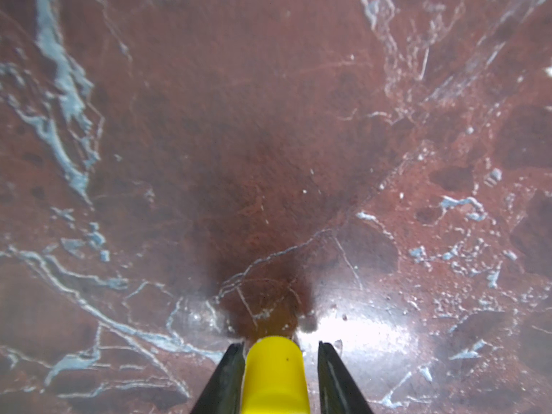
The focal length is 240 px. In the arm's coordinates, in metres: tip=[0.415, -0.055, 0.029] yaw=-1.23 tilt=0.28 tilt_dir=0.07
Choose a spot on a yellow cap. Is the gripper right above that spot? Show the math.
Yellow cap: pixel (275, 383)
Where the gripper would land: (279, 353)
Offset right in the image ≈ -0.002 m
Offset up in the image ≈ -0.002 m
Image right, in the arm's axes = (cos(yaw), sin(yaw)) = (cos(-1.23), sin(-1.23)) = (0.334, -0.942)
Image up, in the arm's axes = (-sin(yaw), cos(yaw)) = (0.942, 0.334)
Move = offset right × image right + offset up × image up = -0.002 × (0.334, -0.942) + (-0.002) × (0.942, 0.334) = (-0.003, 0.001) m
Goal = tip + move = (0.415, -0.055) + (-0.003, 0.001) = (0.412, -0.054) m
Distance to move = √((-0.003)² + 0.001²) = 0.003 m
Lined up (within 0.02 m)? 0.003 < 0.02, so yes
